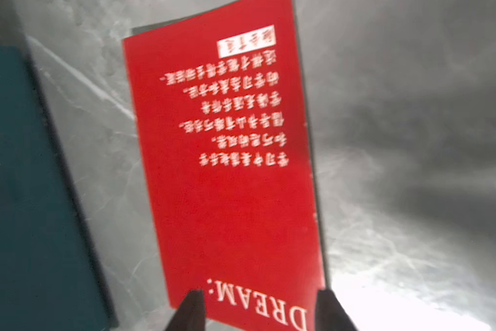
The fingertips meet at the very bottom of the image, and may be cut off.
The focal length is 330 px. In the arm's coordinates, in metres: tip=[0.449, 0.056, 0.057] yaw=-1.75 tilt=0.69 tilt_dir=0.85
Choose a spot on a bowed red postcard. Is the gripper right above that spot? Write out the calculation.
Bowed red postcard: pixel (213, 68)
Spot straight below the gripper: (310, 248)
Gap right in the picture ≈ -0.048 m
Gap up in the picture ≈ 0.065 m
Picture right, in the arm's axes = (cos(yaw), sin(yaw)) = (cos(-1.75), sin(-1.75)) = (-0.178, -0.984)
Picture up, in the arm's axes = (-sin(yaw), cos(yaw)) = (0.984, -0.178)
Move = gap right × picture right + gap up × picture up = -0.048 × (-0.178, -0.984) + 0.065 × (0.984, -0.178) = (0.073, 0.036) m
Target = tip + move = (0.449, 0.056) + (0.073, 0.036) = (0.522, 0.092) m
Length of the move = √(0.073² + 0.036²) = 0.081 m
Lined up (within 0.02 m)? 0.081 ≥ 0.02, so no
